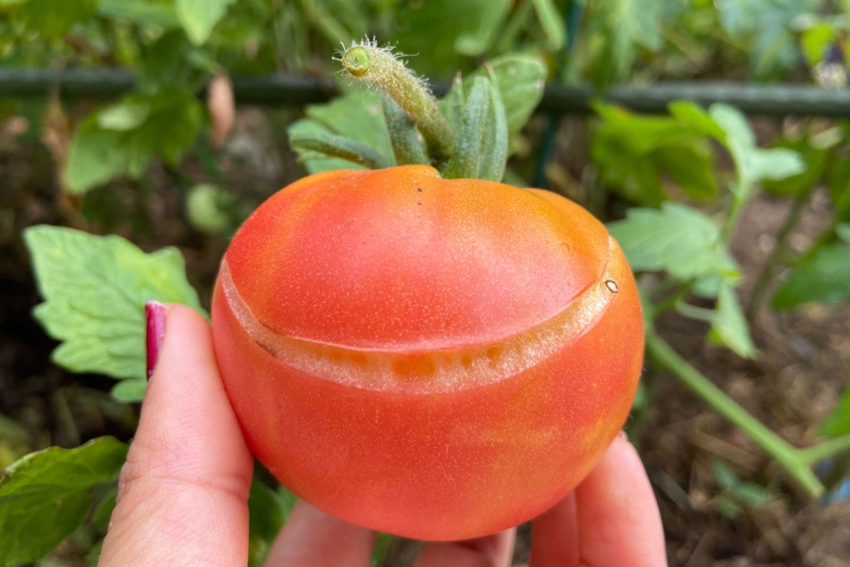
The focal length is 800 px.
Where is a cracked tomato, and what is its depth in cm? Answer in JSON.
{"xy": [427, 345], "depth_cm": 12.8}
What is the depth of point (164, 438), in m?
0.15
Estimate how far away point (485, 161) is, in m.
0.16
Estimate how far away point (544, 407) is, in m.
0.13
